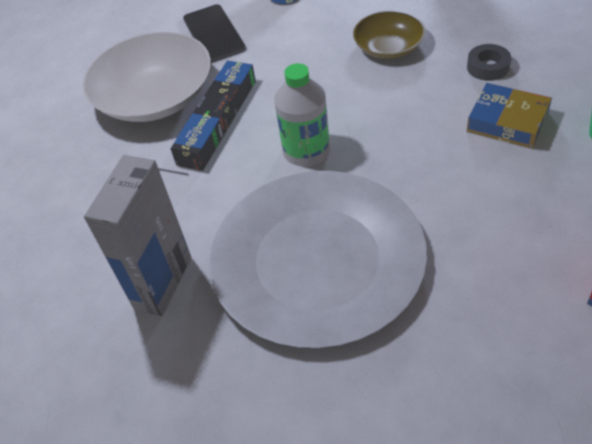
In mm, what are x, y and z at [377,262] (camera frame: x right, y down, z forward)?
(94, 46, 800)

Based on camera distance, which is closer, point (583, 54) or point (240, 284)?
point (240, 284)

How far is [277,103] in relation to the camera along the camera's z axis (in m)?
0.853

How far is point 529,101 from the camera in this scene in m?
0.906

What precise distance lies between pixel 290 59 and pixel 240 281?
41.6 cm

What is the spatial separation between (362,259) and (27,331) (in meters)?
0.399

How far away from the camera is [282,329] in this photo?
74.4 cm

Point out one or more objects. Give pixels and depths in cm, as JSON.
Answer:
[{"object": "box", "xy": [213, 115], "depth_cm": 94.3}, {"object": "bowl", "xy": [147, 76], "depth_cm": 106.0}]

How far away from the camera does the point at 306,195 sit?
0.866 metres

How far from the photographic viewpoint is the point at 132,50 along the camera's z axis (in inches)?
41.66

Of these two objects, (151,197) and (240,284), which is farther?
(240,284)

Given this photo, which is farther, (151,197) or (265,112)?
(265,112)

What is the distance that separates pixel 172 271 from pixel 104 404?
16.3 cm

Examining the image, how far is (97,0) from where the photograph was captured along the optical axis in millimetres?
1219

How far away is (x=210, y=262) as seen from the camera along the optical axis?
80.7 cm

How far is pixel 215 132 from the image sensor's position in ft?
3.068

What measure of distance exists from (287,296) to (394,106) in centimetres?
34.1

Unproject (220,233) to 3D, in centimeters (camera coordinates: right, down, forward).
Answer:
(-9.2, 1.4, 83.3)
